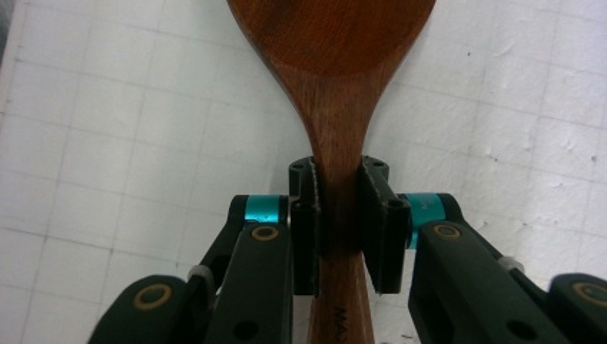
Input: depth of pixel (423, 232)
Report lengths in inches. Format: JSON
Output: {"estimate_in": 2.6}
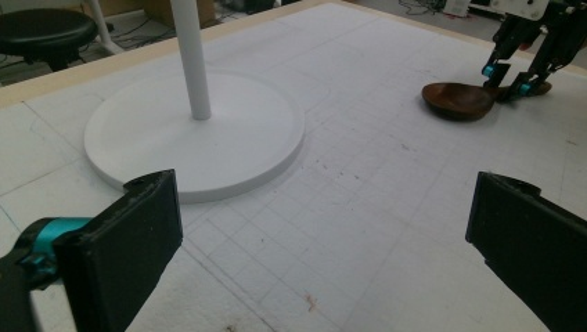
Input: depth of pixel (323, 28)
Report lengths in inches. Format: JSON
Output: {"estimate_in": 21.4}
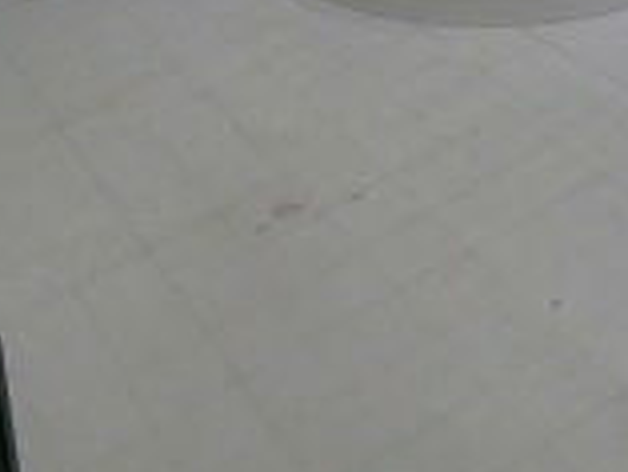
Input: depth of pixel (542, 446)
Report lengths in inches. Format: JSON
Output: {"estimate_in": 7.4}
